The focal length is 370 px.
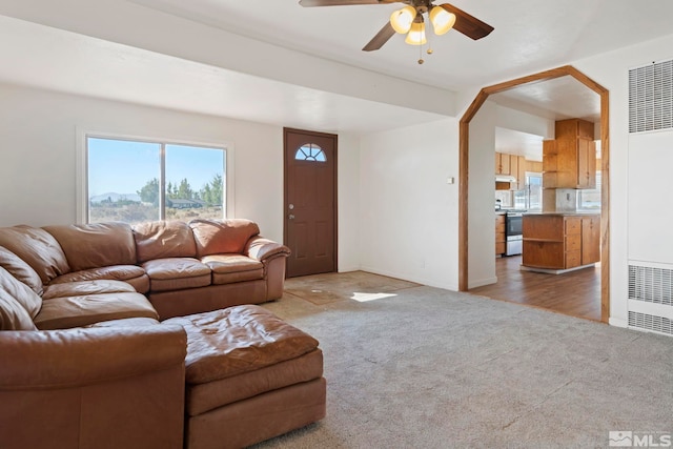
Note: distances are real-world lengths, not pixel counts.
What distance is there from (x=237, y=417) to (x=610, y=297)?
11.2ft

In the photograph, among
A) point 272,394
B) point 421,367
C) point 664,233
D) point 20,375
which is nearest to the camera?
point 20,375

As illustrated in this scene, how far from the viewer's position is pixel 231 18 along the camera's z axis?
9.20 ft

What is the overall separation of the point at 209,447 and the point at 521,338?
2.51 metres

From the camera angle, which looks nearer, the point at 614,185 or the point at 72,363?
the point at 72,363

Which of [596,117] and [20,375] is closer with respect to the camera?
[20,375]

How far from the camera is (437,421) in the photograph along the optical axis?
6.11 ft

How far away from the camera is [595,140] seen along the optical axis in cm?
666

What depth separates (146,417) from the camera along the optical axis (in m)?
1.41

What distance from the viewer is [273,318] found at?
2164 mm

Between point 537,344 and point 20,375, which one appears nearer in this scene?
point 20,375

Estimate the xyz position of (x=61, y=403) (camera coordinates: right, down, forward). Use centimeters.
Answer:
(-94, 61, 126)

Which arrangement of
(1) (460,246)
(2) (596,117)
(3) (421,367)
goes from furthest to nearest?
(2) (596,117) → (1) (460,246) → (3) (421,367)

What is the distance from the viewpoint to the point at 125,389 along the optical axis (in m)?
1.36

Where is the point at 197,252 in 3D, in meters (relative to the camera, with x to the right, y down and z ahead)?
(-1.61, 0.33, 4.28)

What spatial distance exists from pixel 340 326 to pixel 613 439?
2.03m

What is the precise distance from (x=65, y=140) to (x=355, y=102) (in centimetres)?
311

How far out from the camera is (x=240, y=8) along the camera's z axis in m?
2.66

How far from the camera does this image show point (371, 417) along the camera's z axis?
1890 mm

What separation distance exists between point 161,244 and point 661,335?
15.6 ft

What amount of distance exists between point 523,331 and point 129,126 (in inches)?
181

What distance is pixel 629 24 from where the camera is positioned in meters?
2.84

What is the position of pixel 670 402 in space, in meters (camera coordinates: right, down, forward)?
(1.83, 0.97, 2.02)
